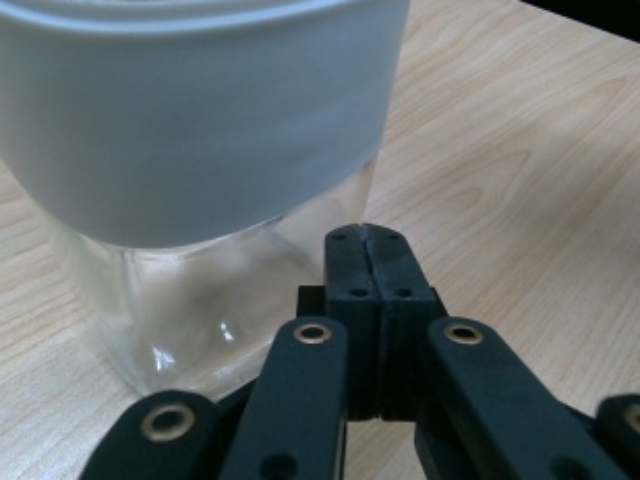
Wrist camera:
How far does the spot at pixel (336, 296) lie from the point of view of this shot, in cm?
8.3 cm
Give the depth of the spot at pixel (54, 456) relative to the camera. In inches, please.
5.2 in
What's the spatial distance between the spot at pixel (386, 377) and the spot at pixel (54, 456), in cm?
10.9 cm
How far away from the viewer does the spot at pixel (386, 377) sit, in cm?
8.4 cm
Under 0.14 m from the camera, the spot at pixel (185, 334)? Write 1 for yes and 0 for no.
0
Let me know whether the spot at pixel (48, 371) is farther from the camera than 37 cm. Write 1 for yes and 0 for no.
0
